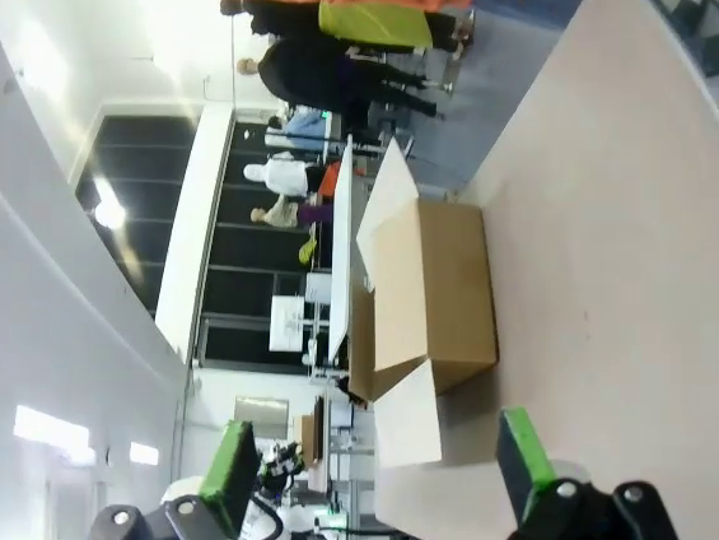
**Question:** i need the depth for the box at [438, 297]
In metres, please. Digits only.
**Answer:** 0.60

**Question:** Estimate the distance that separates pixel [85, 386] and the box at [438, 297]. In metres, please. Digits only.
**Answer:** 3.11

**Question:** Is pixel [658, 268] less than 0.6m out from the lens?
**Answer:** Yes

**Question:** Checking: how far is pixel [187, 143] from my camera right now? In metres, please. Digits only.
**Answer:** 5.50

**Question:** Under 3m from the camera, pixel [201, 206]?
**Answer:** No

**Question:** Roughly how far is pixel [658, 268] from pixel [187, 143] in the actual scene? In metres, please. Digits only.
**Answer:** 5.95

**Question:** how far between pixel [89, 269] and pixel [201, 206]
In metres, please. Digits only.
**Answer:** 2.60

